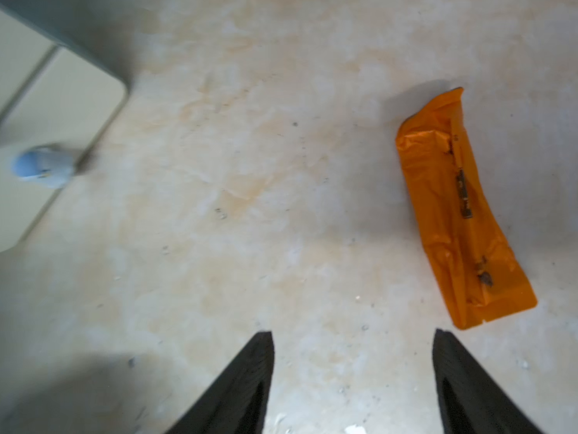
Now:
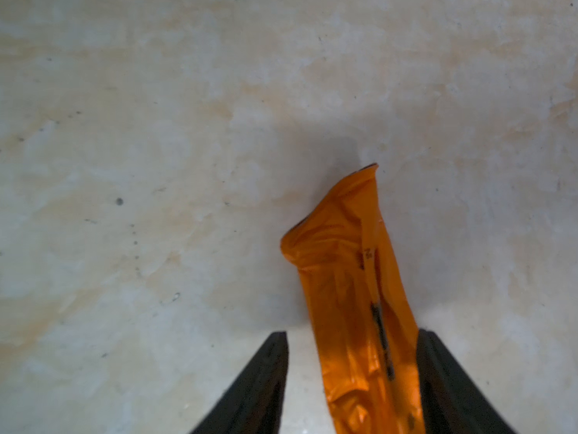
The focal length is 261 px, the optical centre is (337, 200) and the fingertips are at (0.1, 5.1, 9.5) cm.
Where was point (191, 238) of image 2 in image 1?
[334, 146]
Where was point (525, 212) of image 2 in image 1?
out of view
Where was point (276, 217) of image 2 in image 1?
[386, 134]
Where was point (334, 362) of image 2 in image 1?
[427, 224]
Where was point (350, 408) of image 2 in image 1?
[439, 249]
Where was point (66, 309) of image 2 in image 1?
[268, 183]
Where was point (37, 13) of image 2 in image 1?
[254, 21]
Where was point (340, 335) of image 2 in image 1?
[432, 207]
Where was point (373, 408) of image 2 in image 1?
[454, 252]
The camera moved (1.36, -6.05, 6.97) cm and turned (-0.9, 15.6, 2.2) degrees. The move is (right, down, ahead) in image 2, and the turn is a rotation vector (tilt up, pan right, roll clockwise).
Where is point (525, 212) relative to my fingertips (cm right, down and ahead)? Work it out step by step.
In image 1: out of view, so can't triangulate
Estimated depth ≈ 15.6 cm
Right of the camera = (x − centre x) × depth / focal length = (525 − 337) × 15.6 / 261 = 11.2 cm
Down from the camera = (y − centre y) × depth / focal length = (212 − 200) × 15.6 / 261 = 0.7 cm
From the fingertips = (right, down, depth) − fingertips = (11.2, 0.7, 15.6) − (0.1, 5.1, 9.5) = (11.1, -4.4, 6.1) cm
Between the fingers? no
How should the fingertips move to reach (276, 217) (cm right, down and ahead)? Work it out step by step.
In image 1: (386, 134)
Lens distortion: small, but non-square pixels can throw off triangulation
Estimated depth ≈ 13.8 cm
Right of the camera = (x − centre x) × depth / focal length = (276 − 337) × 13.8 / 261 = -3.2 cm
Down from the camera = (y − centre y) × depth / focal length = (217 − 200) × 13.8 / 261 = 0.9 cm
From the fingertips = (right, down, depth) − fingertips = (-3.2, 0.9, 13.8) − (0.1, 5.1, 9.5) = (-3.3, -4.2, 4.3) cm
Between the fingers? no
